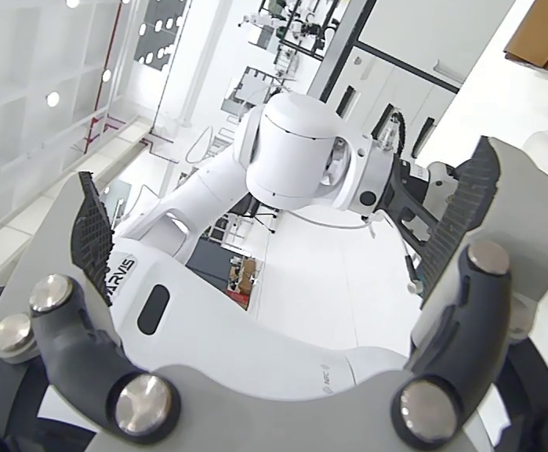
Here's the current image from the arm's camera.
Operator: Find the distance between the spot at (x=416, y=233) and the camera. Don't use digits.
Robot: thirty centimetres
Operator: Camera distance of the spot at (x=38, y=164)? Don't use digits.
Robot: five hundred thirteen centimetres
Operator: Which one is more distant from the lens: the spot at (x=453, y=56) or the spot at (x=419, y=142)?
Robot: the spot at (x=419, y=142)
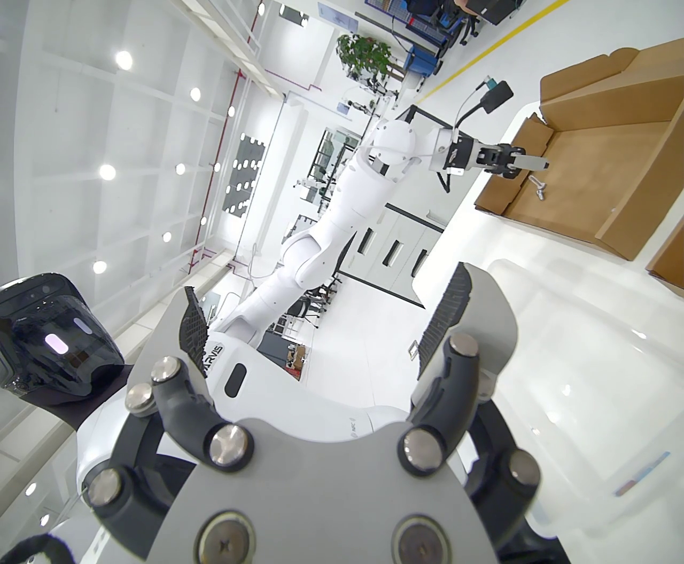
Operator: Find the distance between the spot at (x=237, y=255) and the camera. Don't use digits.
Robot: six hundred twenty-seven centimetres
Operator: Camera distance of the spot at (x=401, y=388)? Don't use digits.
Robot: two hundred forty centimetres
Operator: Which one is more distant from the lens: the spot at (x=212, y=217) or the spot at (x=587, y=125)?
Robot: the spot at (x=212, y=217)
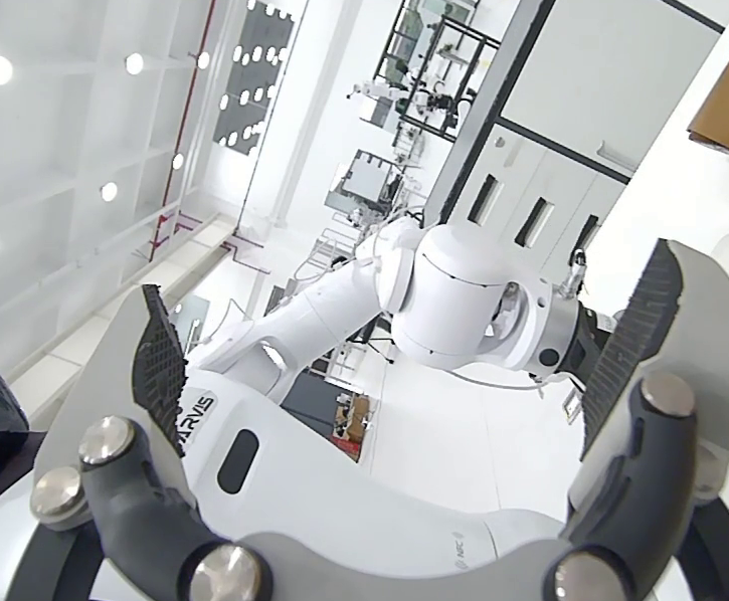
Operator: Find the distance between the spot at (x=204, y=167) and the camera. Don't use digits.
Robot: six hundred twenty-five centimetres
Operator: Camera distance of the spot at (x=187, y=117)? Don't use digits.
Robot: five hundred seventy-five centimetres
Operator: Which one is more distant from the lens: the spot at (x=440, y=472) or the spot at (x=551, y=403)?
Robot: the spot at (x=440, y=472)
